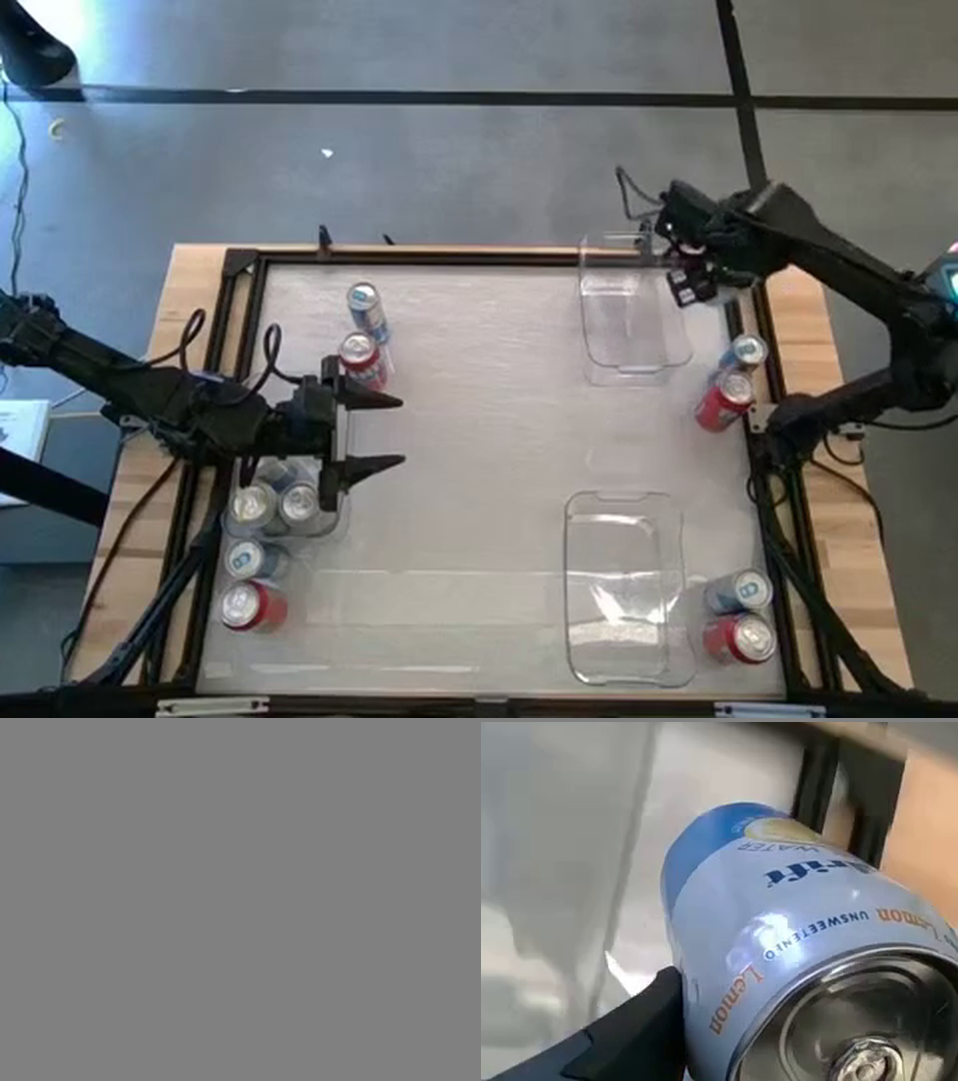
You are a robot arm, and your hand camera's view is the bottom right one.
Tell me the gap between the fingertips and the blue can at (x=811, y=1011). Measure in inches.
around 0.9in
